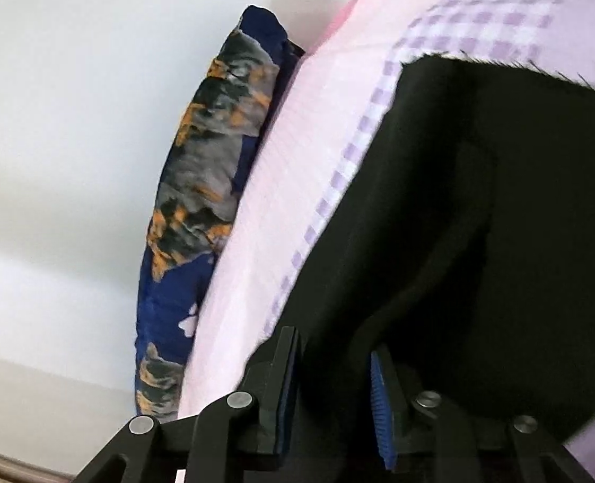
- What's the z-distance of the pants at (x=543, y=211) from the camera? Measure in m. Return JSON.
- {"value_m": 0.097}
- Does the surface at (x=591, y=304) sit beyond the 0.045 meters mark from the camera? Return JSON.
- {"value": true}
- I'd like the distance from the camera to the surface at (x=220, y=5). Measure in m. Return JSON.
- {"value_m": 0.468}
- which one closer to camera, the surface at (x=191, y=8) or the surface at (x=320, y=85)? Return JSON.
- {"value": "surface at (x=320, y=85)"}
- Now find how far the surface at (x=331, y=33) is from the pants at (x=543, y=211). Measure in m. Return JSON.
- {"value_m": 0.445}
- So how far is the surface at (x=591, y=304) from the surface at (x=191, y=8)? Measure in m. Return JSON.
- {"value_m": 0.655}
